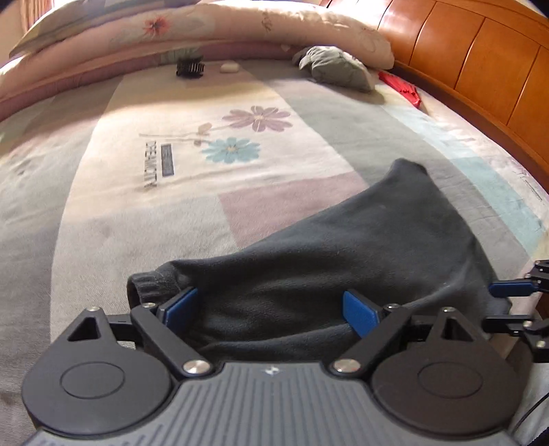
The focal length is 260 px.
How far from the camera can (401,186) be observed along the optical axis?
230 millimetres

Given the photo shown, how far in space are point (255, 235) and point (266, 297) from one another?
0.273ft

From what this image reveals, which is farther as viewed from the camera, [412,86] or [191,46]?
[412,86]

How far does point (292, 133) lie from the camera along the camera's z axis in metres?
0.353

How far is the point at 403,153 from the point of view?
355mm

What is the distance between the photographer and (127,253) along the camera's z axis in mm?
185

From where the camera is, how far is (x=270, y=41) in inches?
25.21

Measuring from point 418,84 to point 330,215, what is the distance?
1020 mm

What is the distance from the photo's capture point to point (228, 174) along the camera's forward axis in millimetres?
270

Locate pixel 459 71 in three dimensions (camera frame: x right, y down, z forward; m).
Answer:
(0.708, -0.605, 0.621)

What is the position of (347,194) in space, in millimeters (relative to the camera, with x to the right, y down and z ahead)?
(82, -40, 267)

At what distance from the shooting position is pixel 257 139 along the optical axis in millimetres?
330

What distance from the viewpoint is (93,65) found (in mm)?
489

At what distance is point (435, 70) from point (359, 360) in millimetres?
1139

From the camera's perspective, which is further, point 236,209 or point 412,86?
point 412,86

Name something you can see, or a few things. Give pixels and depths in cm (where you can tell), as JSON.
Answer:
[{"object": "folded quilt", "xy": [205, 27], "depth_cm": 53.4}, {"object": "bundled grey-green garment", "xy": [334, 69], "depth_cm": 51.9}, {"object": "patterned bedspread", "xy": [171, 223], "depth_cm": 21.3}, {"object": "black hair clip", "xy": [189, 67], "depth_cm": 50.5}, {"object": "dark grey garment", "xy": [343, 247], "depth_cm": 15.7}, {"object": "wooden headboard", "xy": [480, 51]}]

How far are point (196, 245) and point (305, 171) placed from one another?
6.11 inches

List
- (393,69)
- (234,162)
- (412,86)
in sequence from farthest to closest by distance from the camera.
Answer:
1. (393,69)
2. (412,86)
3. (234,162)
